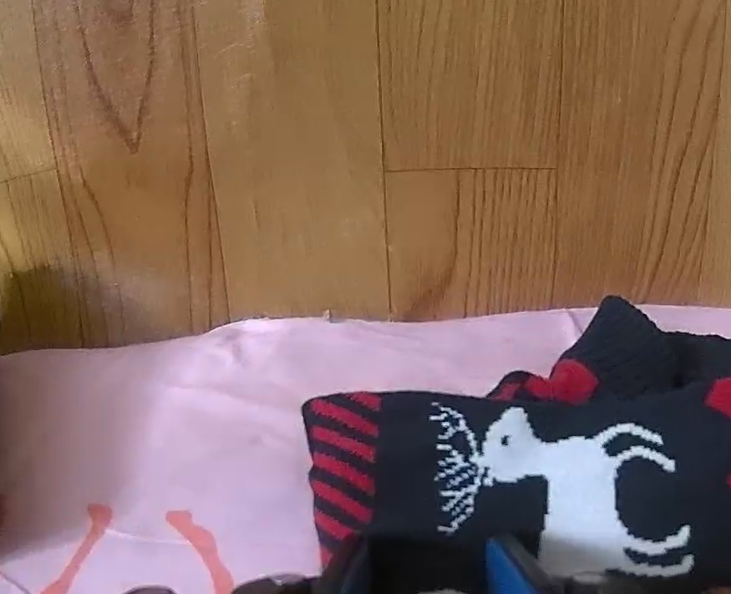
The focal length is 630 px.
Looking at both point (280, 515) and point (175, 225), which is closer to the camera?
point (280, 515)

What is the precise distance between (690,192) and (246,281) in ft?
0.796

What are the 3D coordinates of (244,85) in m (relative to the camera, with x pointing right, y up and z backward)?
(-0.060, 0.105, -0.293)

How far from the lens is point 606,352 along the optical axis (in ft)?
0.737

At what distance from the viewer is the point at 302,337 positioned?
0.310 metres

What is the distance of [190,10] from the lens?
0.908ft

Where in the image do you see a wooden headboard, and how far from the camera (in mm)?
[380, 84], 292 mm

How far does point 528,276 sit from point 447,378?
9.2 centimetres

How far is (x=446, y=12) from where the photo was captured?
10.86 inches

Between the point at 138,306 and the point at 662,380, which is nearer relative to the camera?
the point at 662,380

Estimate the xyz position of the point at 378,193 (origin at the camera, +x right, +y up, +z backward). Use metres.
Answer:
(0.006, 0.052, -0.314)

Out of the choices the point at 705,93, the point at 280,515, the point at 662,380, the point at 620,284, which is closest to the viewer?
the point at 280,515

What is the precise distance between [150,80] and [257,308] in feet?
0.444

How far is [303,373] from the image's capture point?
0.279 metres

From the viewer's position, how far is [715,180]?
0.981 ft

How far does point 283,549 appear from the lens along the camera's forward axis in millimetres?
178

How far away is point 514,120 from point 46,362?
10.86 inches

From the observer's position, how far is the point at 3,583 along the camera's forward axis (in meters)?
0.165

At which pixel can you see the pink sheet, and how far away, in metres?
(154, 435), 0.240 metres
